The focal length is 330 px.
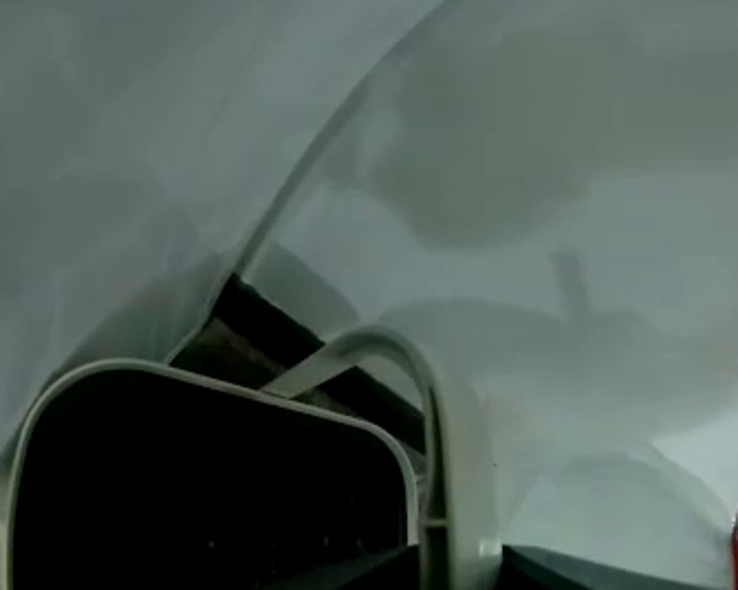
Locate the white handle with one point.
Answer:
(446, 474)

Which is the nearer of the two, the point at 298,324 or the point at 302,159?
the point at 302,159

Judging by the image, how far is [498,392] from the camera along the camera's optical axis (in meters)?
0.360

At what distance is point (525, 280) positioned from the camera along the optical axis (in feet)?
0.854

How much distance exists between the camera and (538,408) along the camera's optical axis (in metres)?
0.350

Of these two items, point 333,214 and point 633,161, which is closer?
point 633,161

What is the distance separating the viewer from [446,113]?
212 millimetres

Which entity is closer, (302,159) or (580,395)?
(302,159)

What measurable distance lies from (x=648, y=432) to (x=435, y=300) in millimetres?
328

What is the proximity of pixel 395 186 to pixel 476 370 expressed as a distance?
0.215 metres

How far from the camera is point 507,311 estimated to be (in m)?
0.286

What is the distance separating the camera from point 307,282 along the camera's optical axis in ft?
1.187

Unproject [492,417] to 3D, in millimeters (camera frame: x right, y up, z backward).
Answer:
(159, -158, -392)

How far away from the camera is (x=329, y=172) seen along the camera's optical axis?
0.274m

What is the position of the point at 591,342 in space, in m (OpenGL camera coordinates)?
(0.207, -0.036, -0.265)

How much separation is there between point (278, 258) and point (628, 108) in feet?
1.051

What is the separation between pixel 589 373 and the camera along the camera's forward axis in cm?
28.7

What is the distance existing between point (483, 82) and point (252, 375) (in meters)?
0.413
